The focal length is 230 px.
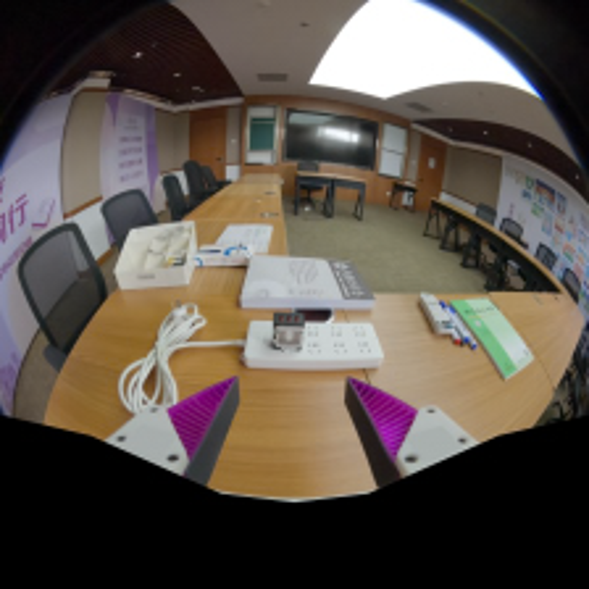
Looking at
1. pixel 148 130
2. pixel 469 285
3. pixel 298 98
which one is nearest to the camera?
pixel 469 285

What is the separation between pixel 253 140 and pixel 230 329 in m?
5.38

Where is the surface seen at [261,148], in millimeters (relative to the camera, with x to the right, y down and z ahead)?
(-762, -3324, 4483)

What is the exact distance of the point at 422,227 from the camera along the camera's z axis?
4205 millimetres

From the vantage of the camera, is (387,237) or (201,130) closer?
(387,237)

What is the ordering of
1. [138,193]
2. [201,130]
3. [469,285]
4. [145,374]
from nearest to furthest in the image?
[145,374] < [138,193] < [469,285] < [201,130]

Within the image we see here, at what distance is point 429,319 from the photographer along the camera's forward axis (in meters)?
0.46

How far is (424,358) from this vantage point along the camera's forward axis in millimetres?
369

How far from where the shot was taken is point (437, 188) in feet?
17.62

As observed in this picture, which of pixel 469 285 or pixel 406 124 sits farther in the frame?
pixel 406 124

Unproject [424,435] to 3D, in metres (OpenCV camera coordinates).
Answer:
(0.055, 0.061, 0.072)

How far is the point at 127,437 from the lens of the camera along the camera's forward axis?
6.0cm

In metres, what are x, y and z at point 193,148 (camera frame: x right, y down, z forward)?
(-2.433, -3.471, 4.286)

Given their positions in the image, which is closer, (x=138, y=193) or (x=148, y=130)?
(x=138, y=193)

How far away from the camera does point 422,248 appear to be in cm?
308.1

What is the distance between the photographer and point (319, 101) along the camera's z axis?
152.10 inches

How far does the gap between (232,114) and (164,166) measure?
1.99m

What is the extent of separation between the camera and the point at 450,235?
3934 mm

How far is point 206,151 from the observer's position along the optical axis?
14.402 ft

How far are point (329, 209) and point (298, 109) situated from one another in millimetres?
2798

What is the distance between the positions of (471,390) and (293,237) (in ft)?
9.06

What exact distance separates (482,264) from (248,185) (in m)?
3.81

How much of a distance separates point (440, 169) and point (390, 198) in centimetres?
212.8
